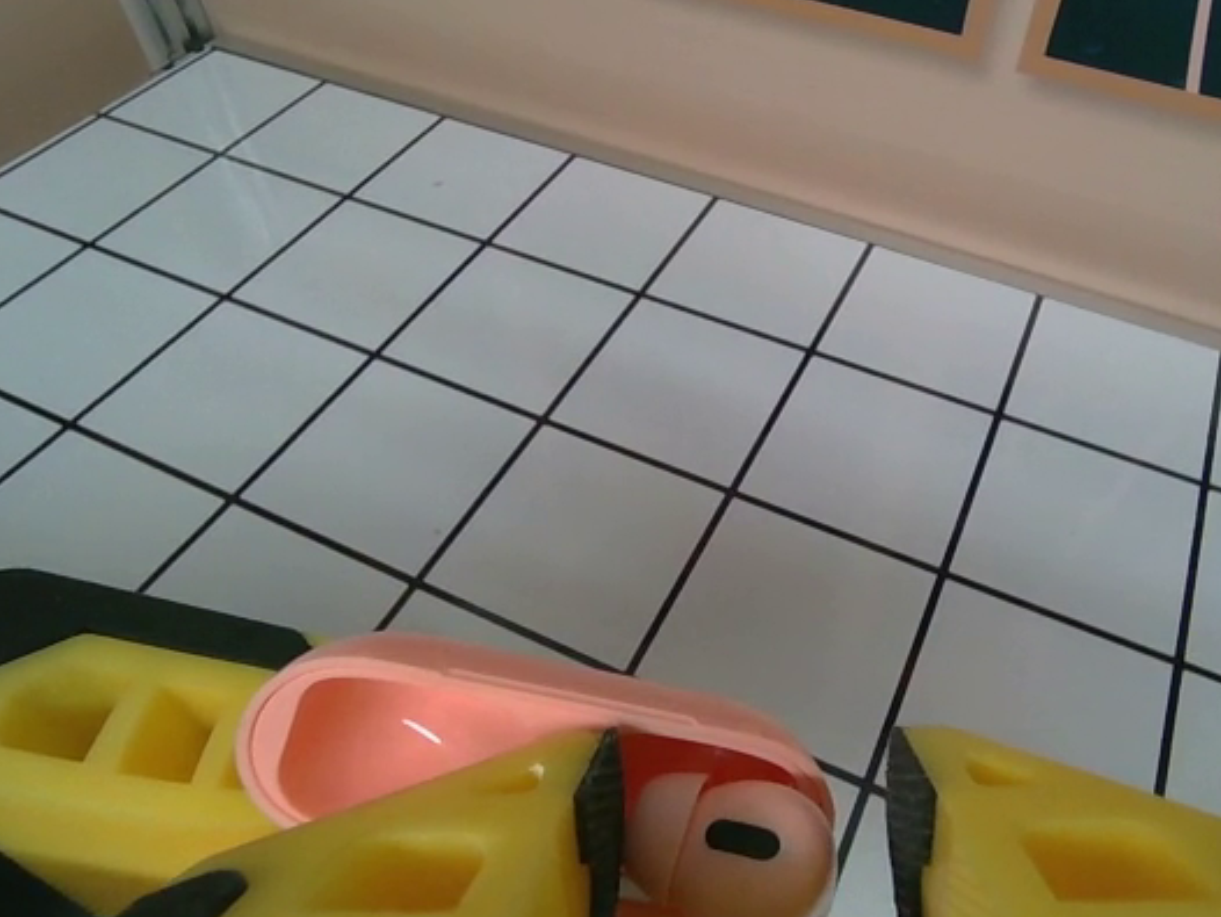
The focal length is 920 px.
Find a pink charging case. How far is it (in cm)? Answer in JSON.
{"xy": [370, 716], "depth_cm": 9.2}
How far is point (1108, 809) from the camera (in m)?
0.070
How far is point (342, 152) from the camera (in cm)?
57.9
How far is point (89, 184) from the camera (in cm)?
54.9
